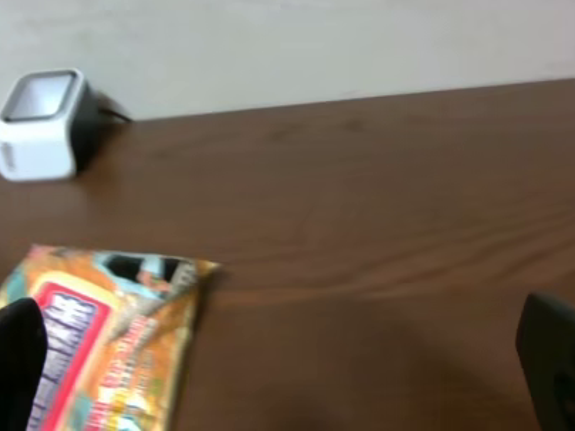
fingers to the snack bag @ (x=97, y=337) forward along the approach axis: 12.5 cm
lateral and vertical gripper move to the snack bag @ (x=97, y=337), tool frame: left: 10.2 cm, down: 12.2 cm
